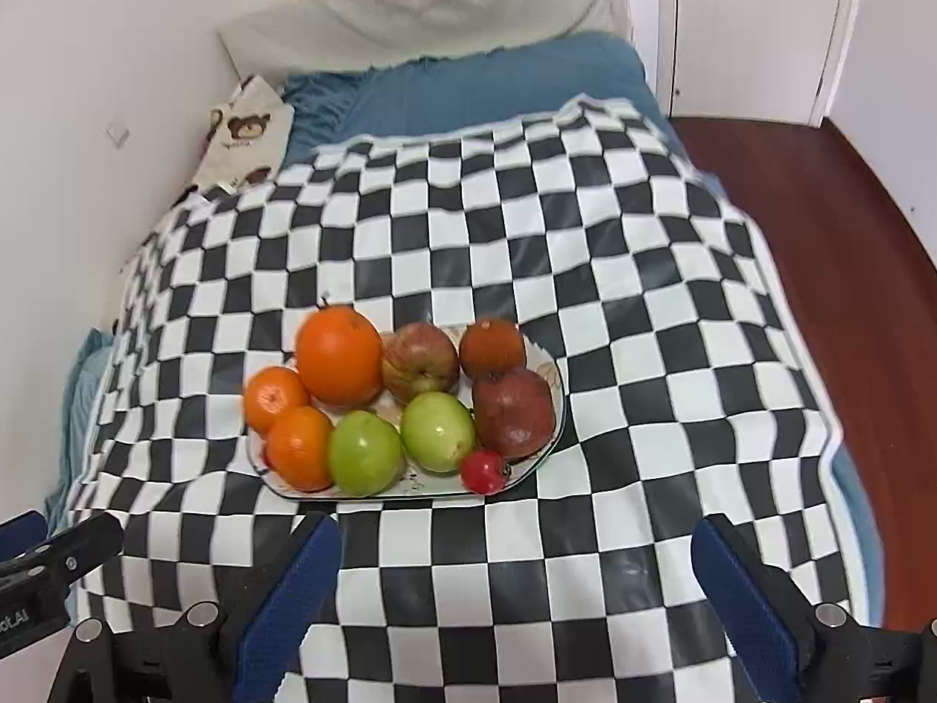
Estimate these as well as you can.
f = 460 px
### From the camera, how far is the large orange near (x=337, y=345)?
34.6 centimetres

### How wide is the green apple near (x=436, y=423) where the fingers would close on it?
5.6 centimetres

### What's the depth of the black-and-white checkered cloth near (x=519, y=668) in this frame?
27.1 centimetres

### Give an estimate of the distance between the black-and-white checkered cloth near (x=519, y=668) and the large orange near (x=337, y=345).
27.6 centimetres

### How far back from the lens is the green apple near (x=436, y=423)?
32.0 centimetres

